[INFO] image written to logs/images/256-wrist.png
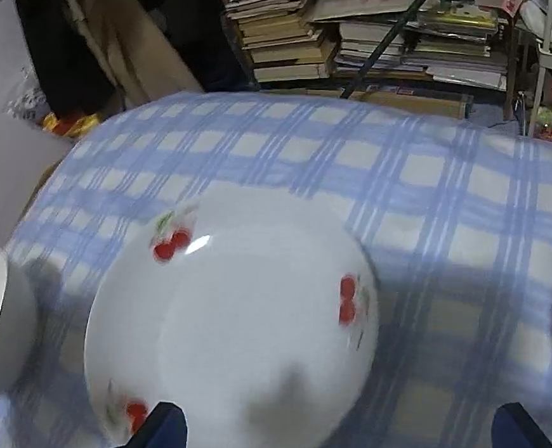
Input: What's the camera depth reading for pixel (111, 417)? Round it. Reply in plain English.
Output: Pixel (111, 417) has a depth from the camera of 20 cm.
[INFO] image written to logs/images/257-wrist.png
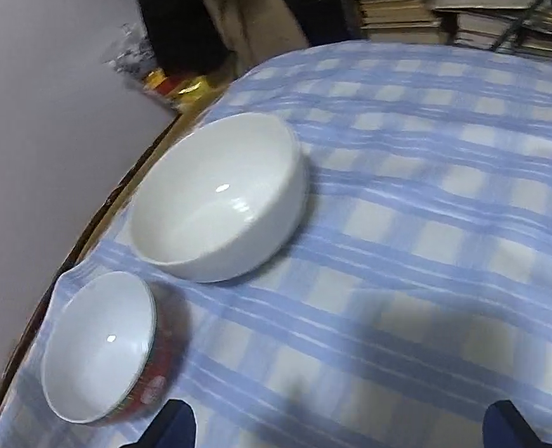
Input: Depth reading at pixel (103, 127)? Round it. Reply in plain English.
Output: Measured from the camera, pixel (103, 127) is 109 cm away.
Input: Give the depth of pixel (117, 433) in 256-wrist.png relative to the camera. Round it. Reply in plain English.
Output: The distance between the lens and pixel (117, 433) in 256-wrist.png is 20 cm.
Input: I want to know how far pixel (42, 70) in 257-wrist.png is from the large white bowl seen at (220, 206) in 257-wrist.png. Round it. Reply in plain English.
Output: Taking depth into account, pixel (42, 70) in 257-wrist.png and the large white bowl seen at (220, 206) in 257-wrist.png are 93 cm apart.
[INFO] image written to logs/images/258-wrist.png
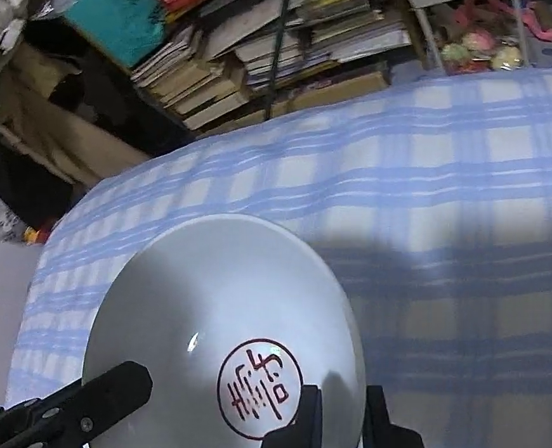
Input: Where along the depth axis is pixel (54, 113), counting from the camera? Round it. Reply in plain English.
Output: The depth at pixel (54, 113) is 95 cm.
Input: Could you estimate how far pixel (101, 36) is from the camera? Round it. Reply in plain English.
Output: The depth at pixel (101, 36) is 81 cm.
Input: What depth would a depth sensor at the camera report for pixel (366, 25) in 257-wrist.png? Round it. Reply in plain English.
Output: Pixel (366, 25) in 257-wrist.png appears at a camera distance of 96 cm.
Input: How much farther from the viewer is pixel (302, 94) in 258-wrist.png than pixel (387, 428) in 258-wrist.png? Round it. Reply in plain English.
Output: Subtracting the depth of pixel (387, 428) in 258-wrist.png from that of pixel (302, 94) in 258-wrist.png gives 93 cm.
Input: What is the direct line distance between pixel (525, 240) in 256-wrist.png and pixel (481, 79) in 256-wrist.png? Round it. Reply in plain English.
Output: The Euclidean distance from pixel (525, 240) in 256-wrist.png to pixel (481, 79) in 256-wrist.png measures 76 cm.
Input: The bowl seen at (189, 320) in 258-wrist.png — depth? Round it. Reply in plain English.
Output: The camera is separated from the bowl seen at (189, 320) in 258-wrist.png by 16 cm.
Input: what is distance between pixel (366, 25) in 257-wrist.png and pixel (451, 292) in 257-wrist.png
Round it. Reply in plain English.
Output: The real-world distance between pixel (366, 25) in 257-wrist.png and pixel (451, 292) in 257-wrist.png is approximately 96 cm.
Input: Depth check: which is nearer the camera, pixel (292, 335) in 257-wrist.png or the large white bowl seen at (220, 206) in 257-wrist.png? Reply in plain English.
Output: Of pixel (292, 335) in 257-wrist.png and the large white bowl seen at (220, 206) in 257-wrist.png, the camera is closer to pixel (292, 335) in 257-wrist.png.
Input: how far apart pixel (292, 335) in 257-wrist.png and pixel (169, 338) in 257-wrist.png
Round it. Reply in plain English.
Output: The 3D distance between pixel (292, 335) in 257-wrist.png and pixel (169, 338) in 257-wrist.png comes to 8 cm.
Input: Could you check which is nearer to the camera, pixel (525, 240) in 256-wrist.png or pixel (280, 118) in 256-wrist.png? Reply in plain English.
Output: Between pixel (525, 240) in 256-wrist.png and pixel (280, 118) in 256-wrist.png, the one closer to the camera is pixel (525, 240) in 256-wrist.png.
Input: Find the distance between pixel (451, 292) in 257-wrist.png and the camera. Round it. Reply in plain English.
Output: Looking through the camera, pixel (451, 292) in 257-wrist.png is about 21 cm away.
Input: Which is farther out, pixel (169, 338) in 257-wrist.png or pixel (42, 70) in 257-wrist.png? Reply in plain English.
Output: Depth comparison of pixel (169, 338) in 257-wrist.png and pixel (42, 70) in 257-wrist.png: the farther is pixel (42, 70) in 257-wrist.png.
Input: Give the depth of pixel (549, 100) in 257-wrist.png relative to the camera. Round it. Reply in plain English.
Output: The distance between the lens and pixel (549, 100) in 257-wrist.png is 28 cm.
